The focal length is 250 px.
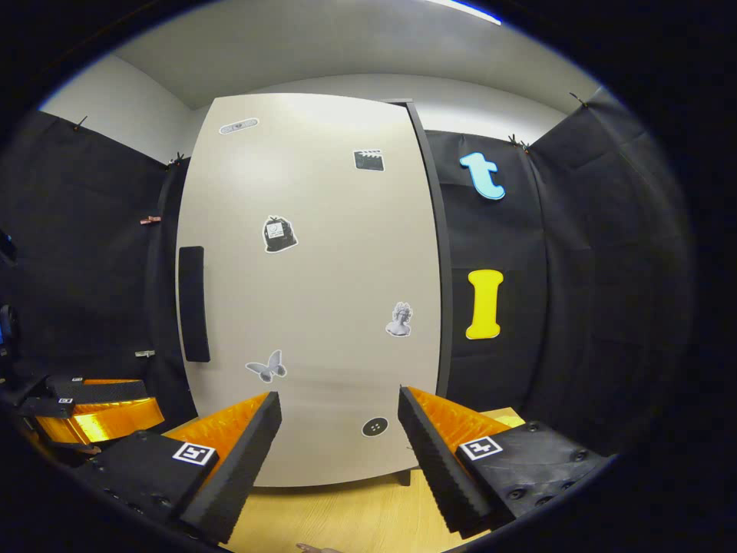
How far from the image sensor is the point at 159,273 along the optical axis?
871 mm

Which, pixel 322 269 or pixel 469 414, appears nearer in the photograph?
pixel 469 414

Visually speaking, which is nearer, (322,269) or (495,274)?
(322,269)

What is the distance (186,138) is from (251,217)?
1.636m

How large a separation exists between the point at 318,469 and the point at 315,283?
400 millimetres

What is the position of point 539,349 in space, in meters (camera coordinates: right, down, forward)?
(0.727, 0.331, 0.808)

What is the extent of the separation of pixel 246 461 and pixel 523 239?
1.078 meters

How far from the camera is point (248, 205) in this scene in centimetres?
32.8

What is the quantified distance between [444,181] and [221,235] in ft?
2.810

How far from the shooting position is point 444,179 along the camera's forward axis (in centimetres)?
88.9

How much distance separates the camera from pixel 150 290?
32.98 inches

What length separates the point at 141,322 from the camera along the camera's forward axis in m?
0.770

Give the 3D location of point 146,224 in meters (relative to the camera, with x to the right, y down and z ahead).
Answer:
(-1.110, -0.318, 0.847)

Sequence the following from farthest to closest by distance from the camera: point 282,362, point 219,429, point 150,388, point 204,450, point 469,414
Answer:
1. point 150,388
2. point 282,362
3. point 469,414
4. point 219,429
5. point 204,450

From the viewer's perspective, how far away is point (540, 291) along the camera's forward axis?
83.0 centimetres

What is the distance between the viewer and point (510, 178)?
892mm

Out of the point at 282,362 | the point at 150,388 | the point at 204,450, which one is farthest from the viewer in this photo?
the point at 150,388

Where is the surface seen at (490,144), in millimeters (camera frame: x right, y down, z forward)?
(623, -716, 934)

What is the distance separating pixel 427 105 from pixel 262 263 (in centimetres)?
136.3

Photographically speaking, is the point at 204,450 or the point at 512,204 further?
the point at 512,204

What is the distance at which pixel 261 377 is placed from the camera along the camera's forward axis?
0.315m

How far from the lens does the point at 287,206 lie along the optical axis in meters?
0.341

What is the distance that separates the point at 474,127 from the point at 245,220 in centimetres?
129.0
